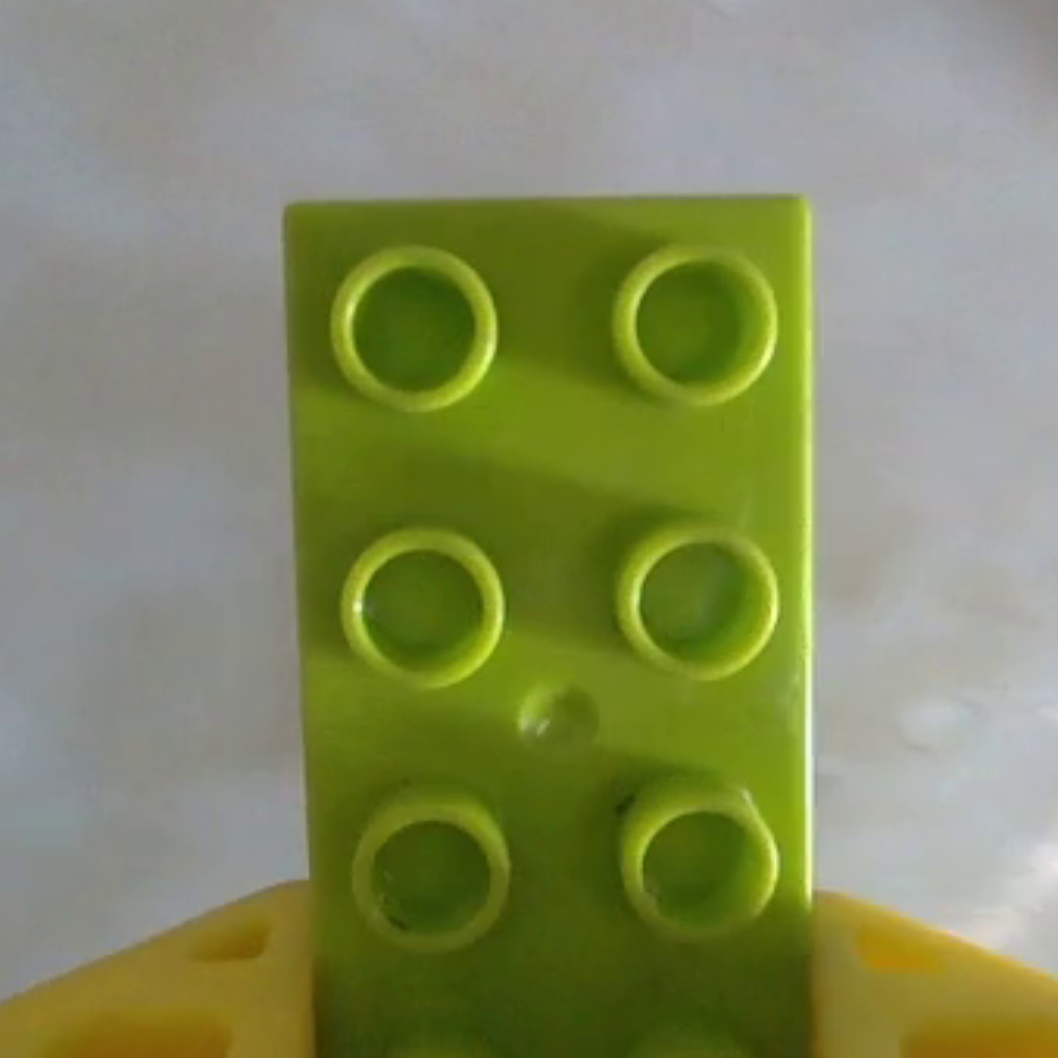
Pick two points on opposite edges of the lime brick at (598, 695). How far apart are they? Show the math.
Physical span ≈ 3.1 cm
Endpoints: (304, 705), (806, 688)
Apparent span = √((806 - 304)² + (705 - 688)²) = 502 px
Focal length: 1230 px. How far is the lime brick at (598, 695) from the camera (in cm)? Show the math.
Distance = focal length × physical span / apparent span = 1230 × 3.1 / 502 = 7.6 cm
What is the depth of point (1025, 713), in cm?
12.7
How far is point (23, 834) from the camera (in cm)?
12.0
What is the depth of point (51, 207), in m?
0.125
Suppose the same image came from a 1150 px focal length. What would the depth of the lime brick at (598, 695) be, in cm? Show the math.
Distance = focal length × physical span / apparent span = 1150 × 3.1 / 502 = 7.1 cm
